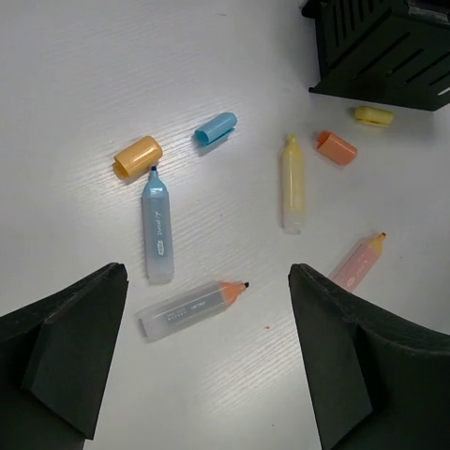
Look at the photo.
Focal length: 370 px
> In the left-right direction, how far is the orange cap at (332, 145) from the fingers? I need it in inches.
5.0 inches right.
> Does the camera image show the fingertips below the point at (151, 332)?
No.
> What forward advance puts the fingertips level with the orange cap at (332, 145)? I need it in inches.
9.4 inches.
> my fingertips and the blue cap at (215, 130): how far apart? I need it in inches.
9.0 inches.
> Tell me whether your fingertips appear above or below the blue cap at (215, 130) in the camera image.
Below.
